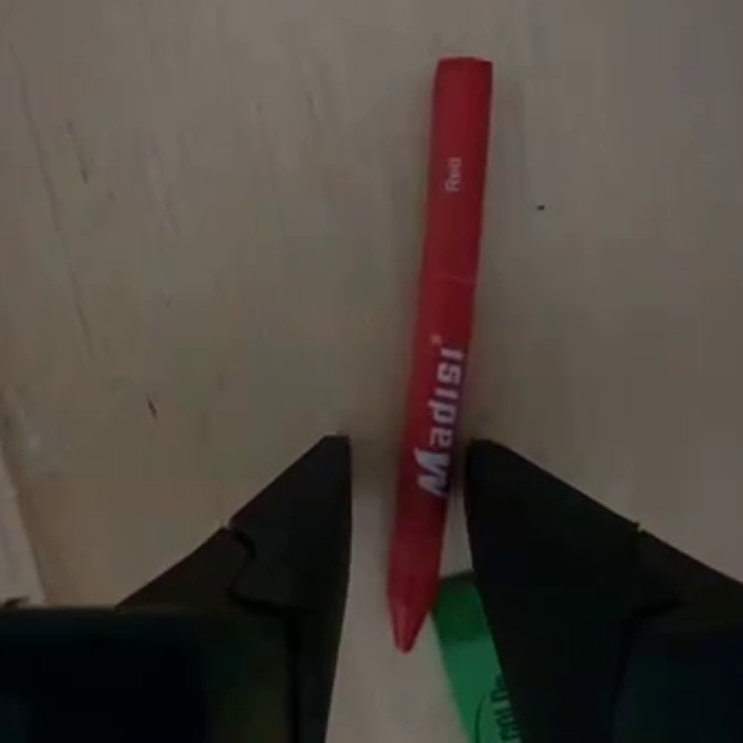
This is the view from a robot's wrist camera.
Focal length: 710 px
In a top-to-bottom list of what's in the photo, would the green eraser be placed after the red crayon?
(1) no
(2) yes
(2) yes
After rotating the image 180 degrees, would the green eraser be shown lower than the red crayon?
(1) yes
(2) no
(2) no
